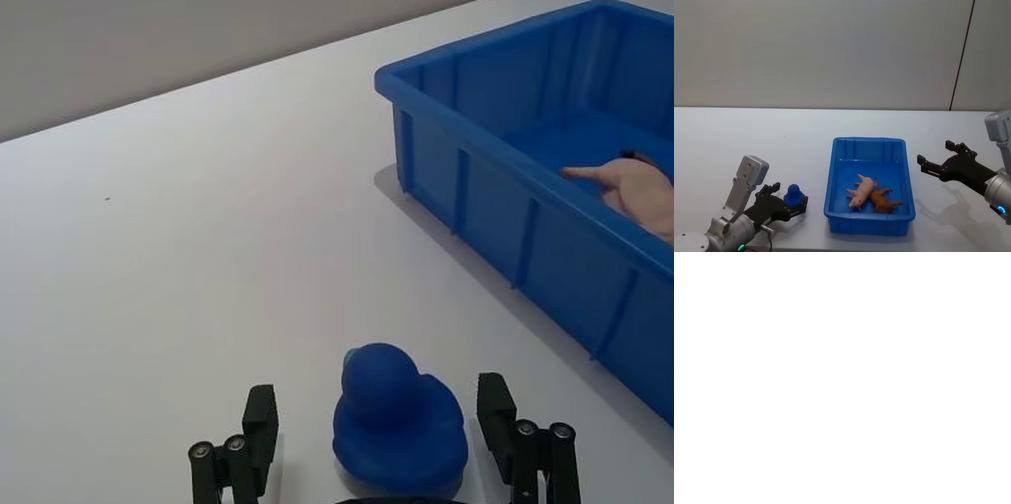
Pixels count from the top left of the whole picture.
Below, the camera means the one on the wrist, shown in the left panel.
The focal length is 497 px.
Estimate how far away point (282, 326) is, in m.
0.231
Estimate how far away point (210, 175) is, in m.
0.329
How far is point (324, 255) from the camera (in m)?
0.264
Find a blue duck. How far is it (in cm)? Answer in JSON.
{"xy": [397, 426], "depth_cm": 15.8}
